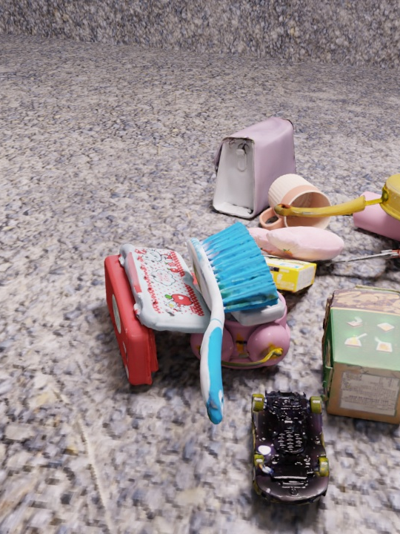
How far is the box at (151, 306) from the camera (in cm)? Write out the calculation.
Edge pixels: (149, 247), (149, 384)
True span across the view ~ 16.0 cm
Span in the image = 384 - 247 = 137 px
Focal length ~ 680 px
Depth = focal length * true span / span in the image = 680 * 16.0 / 137 = 79.4 cm
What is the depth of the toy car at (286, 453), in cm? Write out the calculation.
Edge pixels: (290, 392), (290, 504)
True span across the view ~ 10.4 cm
Span in the image = 504 - 392 = 112 px
Depth = focal length * true span / span in the image = 680 * 10.4 / 112 = 63.1 cm
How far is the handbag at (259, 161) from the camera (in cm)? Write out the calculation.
Edge pixels: (253, 124), (253, 217)
True span across the view ~ 17.0 cm
Span in the image = 217 - 124 = 93 px
Depth = focal length * true span / span in the image = 680 * 17.0 / 93 = 124.3 cm
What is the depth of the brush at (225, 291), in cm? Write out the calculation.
Edge pixels: (197, 238), (214, 424)
True span across the view ~ 18.8 cm
Span in the image = sqrt((214 - 197)**2 + (424 - 238)**2) = 187 px
Depth = focal length * true span / span in the image = 680 * 18.8 / 187 = 68.4 cm
